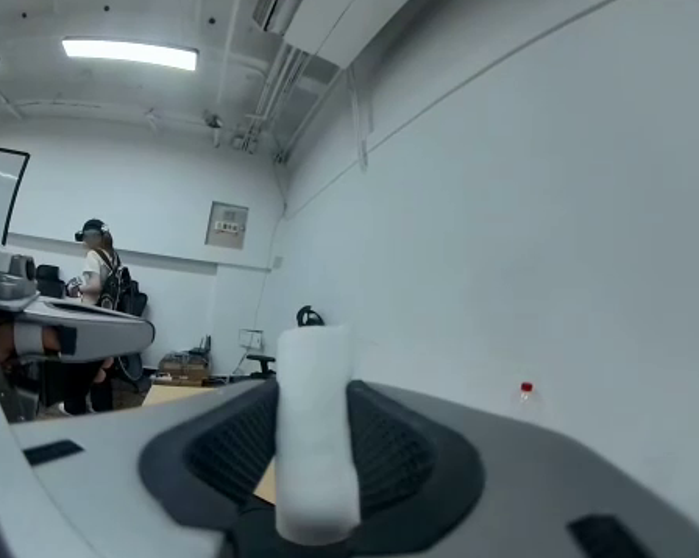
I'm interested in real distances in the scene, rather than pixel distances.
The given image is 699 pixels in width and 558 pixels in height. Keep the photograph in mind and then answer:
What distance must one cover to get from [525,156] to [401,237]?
25.36 inches

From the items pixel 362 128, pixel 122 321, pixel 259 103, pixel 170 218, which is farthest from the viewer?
pixel 170 218

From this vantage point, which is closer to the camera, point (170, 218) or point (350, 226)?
point (350, 226)

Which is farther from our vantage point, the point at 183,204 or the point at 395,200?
the point at 183,204

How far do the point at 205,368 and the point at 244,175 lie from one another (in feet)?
8.296

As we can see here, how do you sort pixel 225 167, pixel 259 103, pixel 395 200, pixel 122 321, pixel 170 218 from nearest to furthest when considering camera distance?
1. pixel 122 321
2. pixel 395 200
3. pixel 259 103
4. pixel 170 218
5. pixel 225 167

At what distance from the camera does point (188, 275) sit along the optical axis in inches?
96.93

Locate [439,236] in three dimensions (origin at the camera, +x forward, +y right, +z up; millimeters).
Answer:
(981, 386, 179)

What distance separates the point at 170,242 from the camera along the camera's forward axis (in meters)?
2.300

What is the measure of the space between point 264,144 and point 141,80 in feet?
5.676

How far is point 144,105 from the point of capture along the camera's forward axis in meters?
1.756

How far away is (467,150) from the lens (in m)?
0.871

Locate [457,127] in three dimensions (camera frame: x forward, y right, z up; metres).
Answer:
(0.906, 0.504, 0.668)

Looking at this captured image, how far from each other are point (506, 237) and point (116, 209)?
3.558 meters

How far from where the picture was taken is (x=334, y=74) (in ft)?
6.059

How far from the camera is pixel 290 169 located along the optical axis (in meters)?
3.011

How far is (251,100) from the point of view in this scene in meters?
2.095

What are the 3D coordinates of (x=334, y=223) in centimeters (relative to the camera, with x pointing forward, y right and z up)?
(178.6, -11.0, 43.0)

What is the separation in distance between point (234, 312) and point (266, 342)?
1.816 feet

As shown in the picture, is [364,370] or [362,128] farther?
[362,128]

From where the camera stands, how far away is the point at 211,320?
8.535 ft

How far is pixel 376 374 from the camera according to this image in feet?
3.937

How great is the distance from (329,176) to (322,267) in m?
0.807
